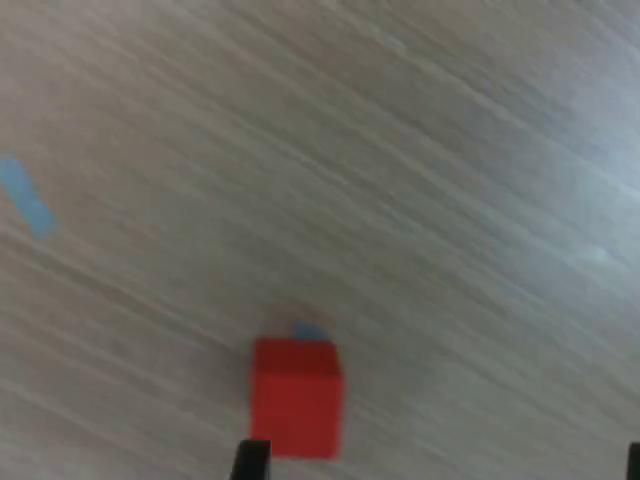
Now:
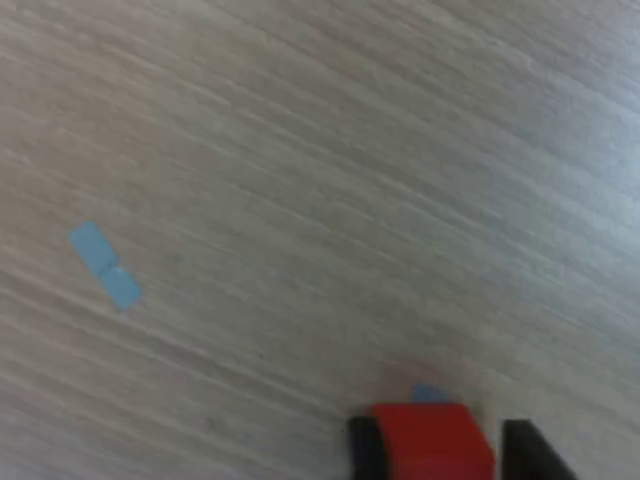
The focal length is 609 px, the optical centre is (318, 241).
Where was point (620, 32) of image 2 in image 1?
[480, 32]
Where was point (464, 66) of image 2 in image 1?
[346, 51]
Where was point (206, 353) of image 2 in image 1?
[112, 283]
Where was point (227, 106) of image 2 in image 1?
[140, 67]
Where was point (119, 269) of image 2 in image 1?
[38, 203]
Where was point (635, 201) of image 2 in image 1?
[487, 178]
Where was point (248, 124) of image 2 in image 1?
[158, 85]
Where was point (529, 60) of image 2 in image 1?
[402, 50]
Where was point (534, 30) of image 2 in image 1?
[407, 25]
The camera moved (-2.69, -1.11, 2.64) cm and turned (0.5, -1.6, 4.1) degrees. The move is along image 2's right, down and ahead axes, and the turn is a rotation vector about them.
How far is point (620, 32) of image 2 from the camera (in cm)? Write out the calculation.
Match in image 1: (480, 32)
Lens distortion: small
With the camera's turn undone = (480, 32) rotated by (-0.5, 1.6, -4.1) degrees = (483, 25)
Shift in x = 483 − 620 = -137 px
Pixels from centre = 483 − 318 = 165 px
Depth = (focal length × move right − pixels from centre × move ahead) ÷ shift = (609 × (-2.69) − 165 × 2.64) ÷ (-137) = (-1638.21 − 435.6) ÷ (-137) = -2073.81 ÷ (-137) = 15.1 cm
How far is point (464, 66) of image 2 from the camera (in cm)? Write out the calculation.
Match in image 1: (346, 51)
Lens distortion: small
With the camera's turn undone = (346, 51) rotated by (-0.5, 1.6, -4.1) degrees = (349, 54)
Shift in x = 349 − 464 = -115 px
Pixels from centre = 349 − 318 = 31 px
Depth = (focal length × move right − pixels from centre × move ahead) ÷ shift = (609 × (-2.69) − 31 × 2.64) ÷ (-115) = (-1638.21 − 81.84) ÷ (-115) = -1720.05 ÷ (-115) = 15.0 cm
